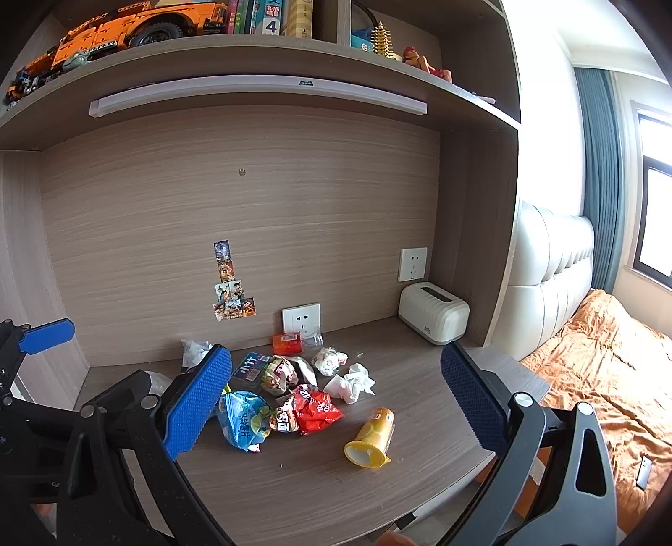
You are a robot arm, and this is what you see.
Distance of the white ribbed box at <433, 319> from the lens? A rough figure will do. Answer in a sentence.
I'd say 546mm.

Give me the range from the camera to the wall socket at <413, 263>. A rough figure will do. Tell me briefly.
644mm or so.

Which one is farther, camera-wise: the blue bag at <244, 422> or the point at <409, 354>? Answer in a sentence.
The point at <409, 354> is further away.

Depth estimate for the point at <282, 122>, please. A rough figure will do. Answer in a sentence.
I'd say 407mm.

what depth is the point at <166, 119> at
A rough figure will do. Tell me briefly.
Depth: 315mm.

